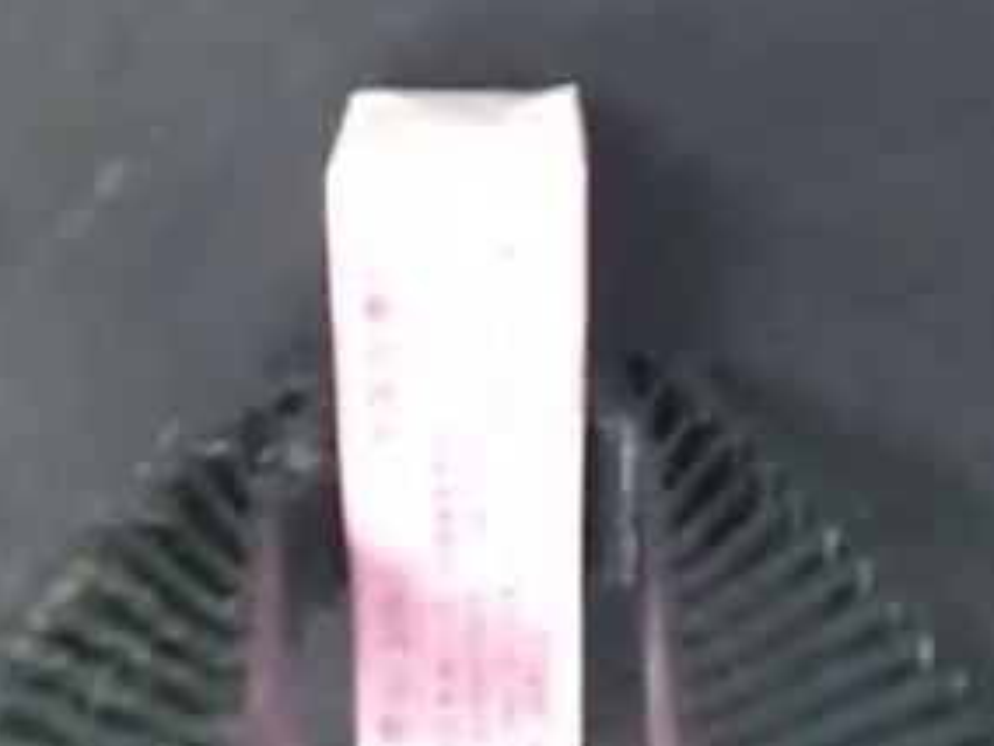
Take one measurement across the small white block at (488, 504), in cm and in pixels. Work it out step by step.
Actual size ≈ 1.7 cm
Edge pixels: (344, 504), (582, 504)
Apparent size = 582 - 344 = 238 px
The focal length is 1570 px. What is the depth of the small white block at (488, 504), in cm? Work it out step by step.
Distance = focal length * actual size / apparent size = 1570 * 1.7 / 238 = 11.2 cm
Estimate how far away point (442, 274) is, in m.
0.10
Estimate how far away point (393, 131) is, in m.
0.11
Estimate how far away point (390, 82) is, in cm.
11.7
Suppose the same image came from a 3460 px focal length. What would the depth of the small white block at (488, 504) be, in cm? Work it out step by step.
Distance = focal length * actual size / apparent size = 3460 * 1.7 / 238 = 24.7 cm
